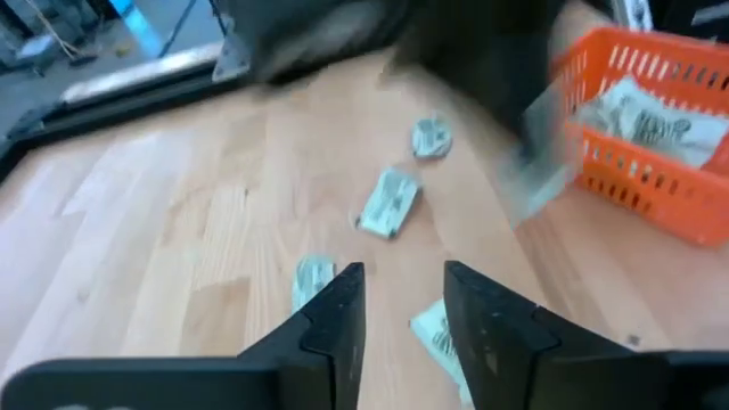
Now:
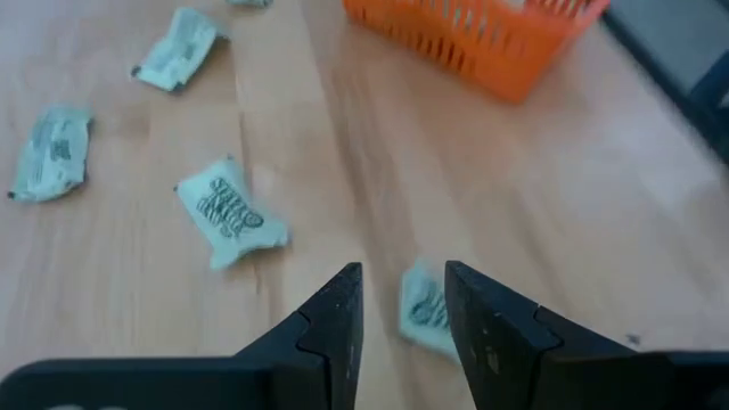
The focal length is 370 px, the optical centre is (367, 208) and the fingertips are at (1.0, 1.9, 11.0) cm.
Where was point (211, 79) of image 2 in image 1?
[416, 224]
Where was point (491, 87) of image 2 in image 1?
[675, 228]
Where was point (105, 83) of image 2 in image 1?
[336, 233]
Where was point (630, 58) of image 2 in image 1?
out of view
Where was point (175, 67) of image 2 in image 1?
[388, 217]
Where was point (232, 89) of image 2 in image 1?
[435, 233]
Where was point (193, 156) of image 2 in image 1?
[416, 294]
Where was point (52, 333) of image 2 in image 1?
out of view
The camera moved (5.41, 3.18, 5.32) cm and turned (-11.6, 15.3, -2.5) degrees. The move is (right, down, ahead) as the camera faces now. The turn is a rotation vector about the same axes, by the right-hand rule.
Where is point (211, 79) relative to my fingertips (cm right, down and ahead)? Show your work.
Match in image 1: (416, 224)
Lens distortion: small
With the camera's turn undone = (416, 224) rotated by (11.6, -15.3, 2.5) degrees = (317, 148)
Parallax in x = 317 - 211 = 106 px
Pixels from centre = 317 - 367 = -50 px
Depth = (focal length * move right - pixels from centre * move ahead) / parallax = (370 * 5.41 - (-50) * 5.32) / 106 = (2001.7 - (-266)) / 106 = 2267.7 / 106 = 21.4 cm
Right of the camera: about -9.1 cm
Down from the camera: about -7.6 cm
Offset = (right, down, depth) - fingertips = (-9.1, -7.6, 21.4) - (1.0, 1.9, 11.0) = (-10.1, -9.5, 10.4) cm
Between the fingers? no
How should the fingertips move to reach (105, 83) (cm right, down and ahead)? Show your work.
Match in image 1: (336, 233)
Lens distortion: small
With the camera's turn undone = (336, 233) rotated by (11.6, -15.3, 2.5) degrees = (231, 153)
Parallax in x = 231 - 105 = 126 px
Pixels from centre = 231 - 367 = -136 px
Depth = (focal length * move right - pixels from centre * move ahead) / parallax = (370 * 5.41 - (-136) * 5.32) / 126 = (2001.7 - (-723.52)) / 126 = 2725.22 / 126 = 21.6 cm
Right of the camera: about -15.5 cm
Down from the camera: about -7.4 cm
Offset = (right, down, depth) - fingertips = (-15.5, -7.4, 21.6) - (1.0, 1.9, 11.0) = (-16.5, -9.3, 10.6) cm
Between the fingers? no
